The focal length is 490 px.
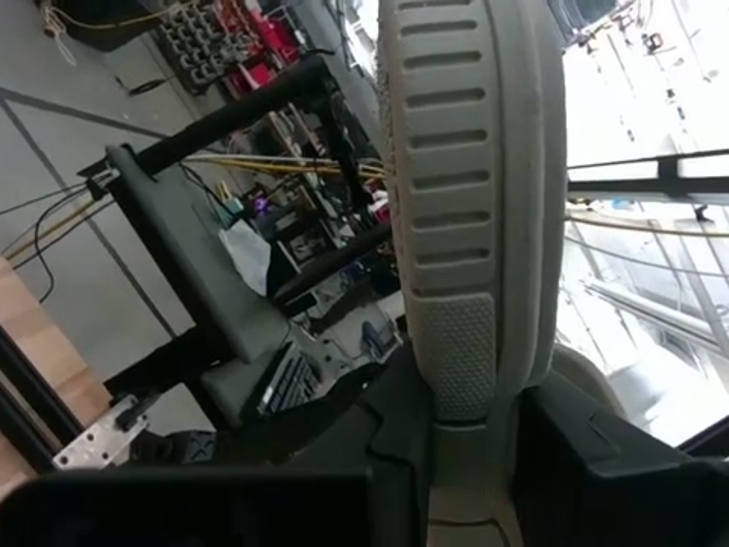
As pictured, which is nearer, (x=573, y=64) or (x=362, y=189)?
(x=362, y=189)

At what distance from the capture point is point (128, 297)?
2.538 m

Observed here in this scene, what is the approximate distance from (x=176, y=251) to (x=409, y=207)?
0.883 m

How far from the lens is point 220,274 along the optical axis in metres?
0.993

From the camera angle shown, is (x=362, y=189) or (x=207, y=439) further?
(x=362, y=189)

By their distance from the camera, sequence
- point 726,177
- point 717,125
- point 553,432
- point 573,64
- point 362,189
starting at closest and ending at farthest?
1. point 553,432
2. point 362,189
3. point 726,177
4. point 717,125
5. point 573,64

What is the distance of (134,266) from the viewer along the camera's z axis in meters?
2.758

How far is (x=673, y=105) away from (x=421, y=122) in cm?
311.1

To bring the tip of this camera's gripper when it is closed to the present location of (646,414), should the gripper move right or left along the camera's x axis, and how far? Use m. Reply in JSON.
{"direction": "right", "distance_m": 2.109}

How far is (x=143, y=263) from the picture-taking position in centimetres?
284.2

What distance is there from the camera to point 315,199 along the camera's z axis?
11.704 ft

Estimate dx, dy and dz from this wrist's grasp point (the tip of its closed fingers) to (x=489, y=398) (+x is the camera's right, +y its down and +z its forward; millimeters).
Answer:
(-1, 1, -26)

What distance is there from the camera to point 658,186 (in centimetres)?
191.0

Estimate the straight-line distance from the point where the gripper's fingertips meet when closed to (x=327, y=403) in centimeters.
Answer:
46.2

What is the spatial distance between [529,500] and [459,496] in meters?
0.017

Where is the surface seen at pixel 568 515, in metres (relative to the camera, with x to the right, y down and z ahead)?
(0.026, 0.031, 0.059)

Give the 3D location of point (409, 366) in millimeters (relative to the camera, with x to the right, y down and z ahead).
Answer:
(8, 17, 89)

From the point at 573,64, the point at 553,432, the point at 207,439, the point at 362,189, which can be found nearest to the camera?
the point at 553,432

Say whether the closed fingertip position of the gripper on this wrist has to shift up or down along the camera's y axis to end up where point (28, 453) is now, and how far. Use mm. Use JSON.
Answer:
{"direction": "down", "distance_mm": 180}

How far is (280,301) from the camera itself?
3.321 feet

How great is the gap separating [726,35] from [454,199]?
2.848 m

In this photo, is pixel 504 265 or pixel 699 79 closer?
pixel 504 265

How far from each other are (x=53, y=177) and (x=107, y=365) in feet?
3.787

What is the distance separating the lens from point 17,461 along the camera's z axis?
573mm

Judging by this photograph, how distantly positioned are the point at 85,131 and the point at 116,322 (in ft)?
5.080

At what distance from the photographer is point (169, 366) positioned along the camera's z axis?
3.053 ft

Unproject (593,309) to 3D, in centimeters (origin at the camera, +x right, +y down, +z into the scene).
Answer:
(213.7, 33.3, 437.7)
